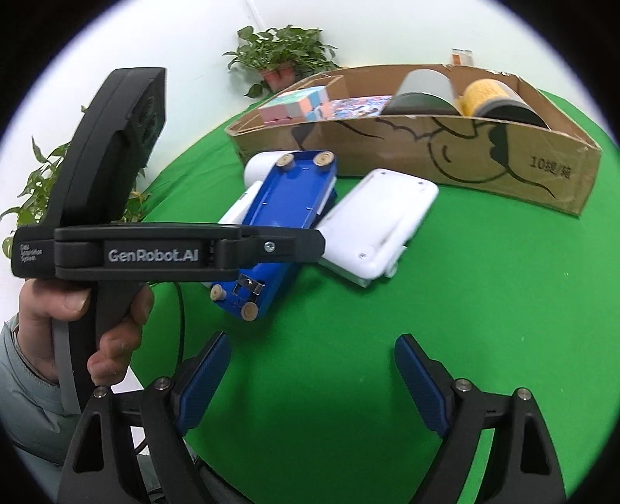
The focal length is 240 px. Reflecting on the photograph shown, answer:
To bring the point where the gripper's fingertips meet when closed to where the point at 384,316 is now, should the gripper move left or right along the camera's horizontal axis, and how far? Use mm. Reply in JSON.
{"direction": "right", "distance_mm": 40}

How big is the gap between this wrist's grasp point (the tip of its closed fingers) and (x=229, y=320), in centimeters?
6.6

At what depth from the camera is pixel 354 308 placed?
0.441ft

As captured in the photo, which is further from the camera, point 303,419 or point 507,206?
point 507,206

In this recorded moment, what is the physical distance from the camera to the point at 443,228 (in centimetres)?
14.6

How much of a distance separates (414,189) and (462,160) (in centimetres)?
6.2

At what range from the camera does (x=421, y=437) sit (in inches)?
3.16

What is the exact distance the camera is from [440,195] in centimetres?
16.5

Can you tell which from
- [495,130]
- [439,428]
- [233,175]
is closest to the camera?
[439,428]

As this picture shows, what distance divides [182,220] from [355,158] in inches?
9.39

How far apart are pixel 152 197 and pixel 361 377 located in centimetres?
56.4

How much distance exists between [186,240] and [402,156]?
180 millimetres

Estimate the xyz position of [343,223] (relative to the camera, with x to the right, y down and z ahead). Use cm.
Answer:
(2.0, -2.6, 14.6)

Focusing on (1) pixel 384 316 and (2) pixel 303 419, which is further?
(1) pixel 384 316

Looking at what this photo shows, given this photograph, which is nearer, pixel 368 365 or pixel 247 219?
pixel 368 365

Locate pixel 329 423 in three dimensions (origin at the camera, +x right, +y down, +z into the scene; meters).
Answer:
(0.009, 0.079, 0.099)

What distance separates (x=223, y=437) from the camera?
105 millimetres

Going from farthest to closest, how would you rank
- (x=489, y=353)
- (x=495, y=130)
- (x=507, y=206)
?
(x=507, y=206) > (x=495, y=130) > (x=489, y=353)

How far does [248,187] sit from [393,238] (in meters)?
0.15

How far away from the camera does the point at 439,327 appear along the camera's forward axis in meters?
0.11

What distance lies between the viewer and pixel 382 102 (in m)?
0.25

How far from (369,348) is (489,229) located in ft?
0.39

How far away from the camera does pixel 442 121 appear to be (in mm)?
135

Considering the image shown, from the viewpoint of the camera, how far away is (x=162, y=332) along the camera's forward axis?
0.562 feet

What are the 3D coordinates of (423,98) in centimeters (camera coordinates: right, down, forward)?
(9.0, -13.4, 14.0)

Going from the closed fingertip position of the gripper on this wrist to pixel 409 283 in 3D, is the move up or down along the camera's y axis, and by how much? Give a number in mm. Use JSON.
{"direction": "up", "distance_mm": 25}

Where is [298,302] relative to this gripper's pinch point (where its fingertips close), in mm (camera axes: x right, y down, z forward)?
(-9, -13, 20)
